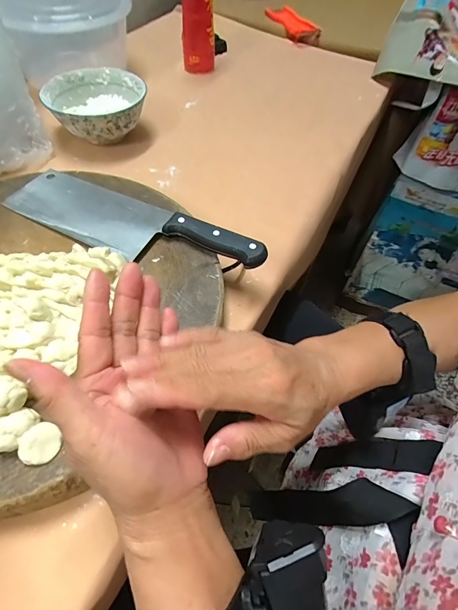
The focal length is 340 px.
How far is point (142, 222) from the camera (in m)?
0.349
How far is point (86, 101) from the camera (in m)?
0.485
